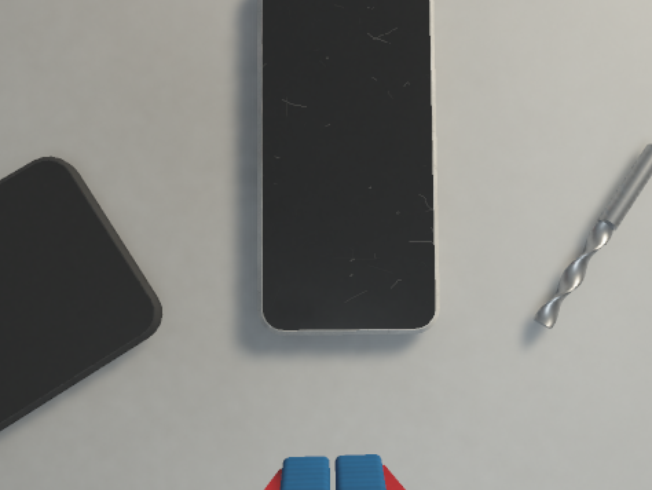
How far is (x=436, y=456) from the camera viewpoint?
257 mm

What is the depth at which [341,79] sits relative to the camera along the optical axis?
0.864 ft

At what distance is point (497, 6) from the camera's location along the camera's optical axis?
27.8 centimetres

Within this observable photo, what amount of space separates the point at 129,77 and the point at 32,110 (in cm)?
3.9

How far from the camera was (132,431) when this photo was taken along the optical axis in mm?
253

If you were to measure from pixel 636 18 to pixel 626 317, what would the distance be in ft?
0.405

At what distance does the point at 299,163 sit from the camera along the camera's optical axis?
25.9 cm

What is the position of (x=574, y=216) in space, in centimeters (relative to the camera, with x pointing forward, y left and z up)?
(27.0, -10.0, 1.1)

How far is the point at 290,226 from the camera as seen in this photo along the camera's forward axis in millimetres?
256

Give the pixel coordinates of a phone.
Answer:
(15,307)

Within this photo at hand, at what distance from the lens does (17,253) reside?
251 mm

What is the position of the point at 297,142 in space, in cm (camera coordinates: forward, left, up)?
(26.0, 1.1, 3.9)

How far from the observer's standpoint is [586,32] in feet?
0.915
